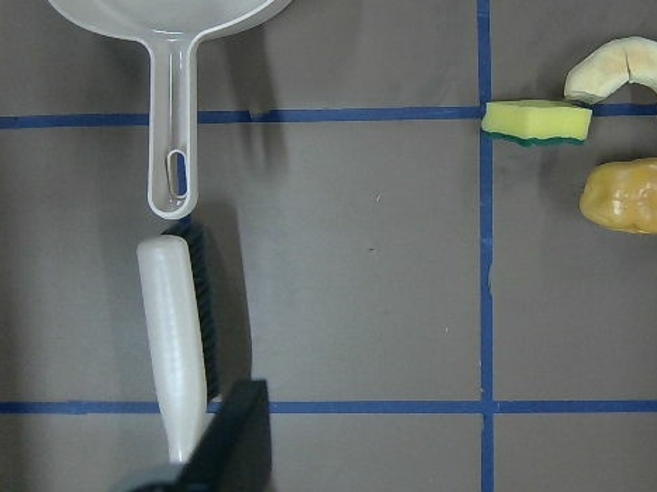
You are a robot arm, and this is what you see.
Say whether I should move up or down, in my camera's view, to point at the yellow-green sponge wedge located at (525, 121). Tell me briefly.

Should be up.

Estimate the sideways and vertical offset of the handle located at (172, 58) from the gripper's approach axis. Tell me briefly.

The gripper should go 7.3 inches left and 3.8 inches up.

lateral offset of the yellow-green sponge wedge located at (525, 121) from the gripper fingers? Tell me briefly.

Best guess: 2.5 inches right.

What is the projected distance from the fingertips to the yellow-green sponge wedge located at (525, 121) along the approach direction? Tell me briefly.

About 12.6 inches along the axis.

